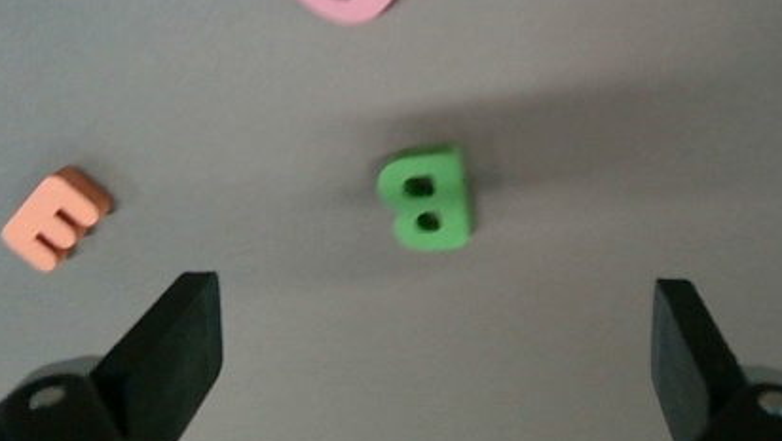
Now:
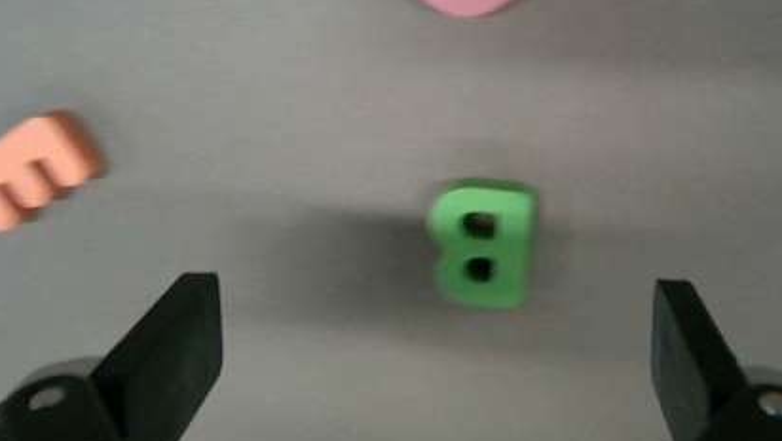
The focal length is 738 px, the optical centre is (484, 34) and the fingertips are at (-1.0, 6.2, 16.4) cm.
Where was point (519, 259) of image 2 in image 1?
[459, 207]
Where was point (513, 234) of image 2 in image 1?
[450, 188]
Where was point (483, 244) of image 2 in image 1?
[426, 201]
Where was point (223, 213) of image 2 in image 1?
[216, 219]
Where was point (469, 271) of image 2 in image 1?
[421, 224]
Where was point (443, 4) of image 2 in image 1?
[338, 17]
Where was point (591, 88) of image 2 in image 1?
[484, 56]
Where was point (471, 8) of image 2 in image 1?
[361, 15]
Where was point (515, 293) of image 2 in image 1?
[462, 235]
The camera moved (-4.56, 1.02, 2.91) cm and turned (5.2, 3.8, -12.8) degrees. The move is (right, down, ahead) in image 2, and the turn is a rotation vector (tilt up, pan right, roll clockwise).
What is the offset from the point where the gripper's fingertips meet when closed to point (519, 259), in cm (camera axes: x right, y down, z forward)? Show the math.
Match in image 1: (459, 207)
Lens distortion: small
Without the rotation = (459, 207) rotated by (-5.2, -3.8, 12.8) degrees = (362, 264)
Parallax in x = 362 - 519 = -157 px
Pixels from centre = 362 - 484 = -122 px
Depth = (focal length · move right - pixels from centre · move ahead) / parallax = (738 · (-4.56) - (-122) · 2.91) / (-157) = (-3365.28 - (-355.02)) / (-157) = -3010.26 / (-157) = 19.2 cm
Right of the camera = (x - centre x) · depth / focal length = (519 - 484) · 19.2 / 738 = 0.9 cm
Down from the camera = (y - centre y) · depth / focal length = (259 - 34) · 19.2 / 738 = 5.9 cm
Offset = (right, down, depth) - fingertips = (0.9, 5.9, 19.2) - (-1.0, 6.2, 16.4) = (1.9, -0.3, 2.8) cm
If I closed now, would that point be between the fingertips? no
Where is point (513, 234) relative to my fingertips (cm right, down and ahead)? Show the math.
Match in image 1: (450, 188)
Lens distortion: small
Without the rotation = (450, 188) rotated by (-5.2, -3.8, 12.8) degrees = (358, 243)
Parallax in x = 358 - 513 = -155 px
Pixels from centre = 358 - 484 = -126 px
Depth = (focal length · move right - pixels from centre · move ahead) / parallax = (738 · (-4.56) - (-126) · 2.91) / (-155) = (-3365.28 - (-366.66)) / (-155) = -2998.62 / (-155) = 19.3 cm
Right of the camera = (x - centre x) · depth / focal length = (513 - 484) · 19.3 / 738 = 0.8 cm
Down from the camera = (y - centre y) · depth / focal length = (234 - 34) · 19.3 / 738 = 5.2 cm
Offset = (right, down, depth) - fingertips = (0.8, 5.2, 19.3) - (-1.0, 6.2, 16.4) = (1.8, -1.0, 2.9) cm
If I closed now, would that point be between the fingertips? no
